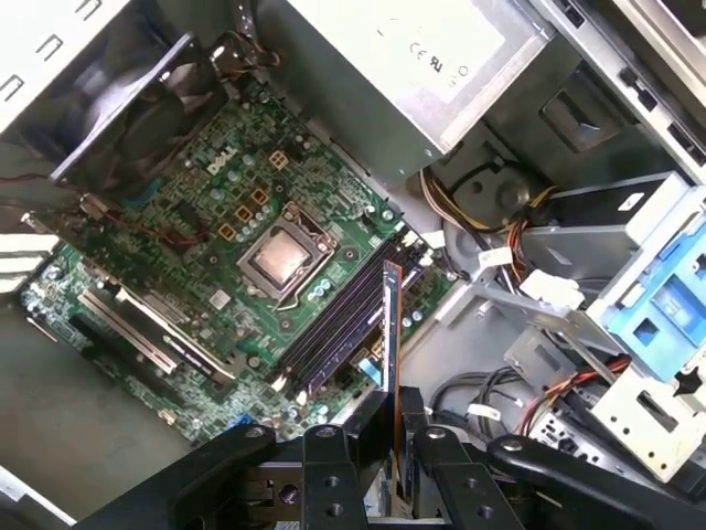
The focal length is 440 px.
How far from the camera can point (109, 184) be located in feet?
0.782

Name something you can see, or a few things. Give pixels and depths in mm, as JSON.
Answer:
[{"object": "green motherboard", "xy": [222, 221], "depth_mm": 338}]

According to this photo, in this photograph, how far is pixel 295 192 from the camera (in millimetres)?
342

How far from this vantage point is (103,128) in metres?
0.191

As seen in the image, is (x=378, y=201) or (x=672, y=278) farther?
(x=378, y=201)

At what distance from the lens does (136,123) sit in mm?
215

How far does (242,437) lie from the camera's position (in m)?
0.109

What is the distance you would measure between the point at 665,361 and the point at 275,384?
24.9 centimetres

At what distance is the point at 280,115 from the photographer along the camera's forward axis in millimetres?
337

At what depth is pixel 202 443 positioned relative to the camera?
34.5 cm

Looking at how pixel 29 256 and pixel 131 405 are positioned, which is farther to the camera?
pixel 131 405

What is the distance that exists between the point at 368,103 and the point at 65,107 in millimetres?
141

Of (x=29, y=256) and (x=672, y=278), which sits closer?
(x=672, y=278)

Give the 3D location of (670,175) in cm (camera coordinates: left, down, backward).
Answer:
(-16.3, -4.9, -22.2)

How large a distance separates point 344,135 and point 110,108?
6.40 inches

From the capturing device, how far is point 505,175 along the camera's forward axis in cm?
37.1

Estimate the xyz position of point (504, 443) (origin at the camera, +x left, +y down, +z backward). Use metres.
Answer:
(-0.039, 0.044, -0.111)

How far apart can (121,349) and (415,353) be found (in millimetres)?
235
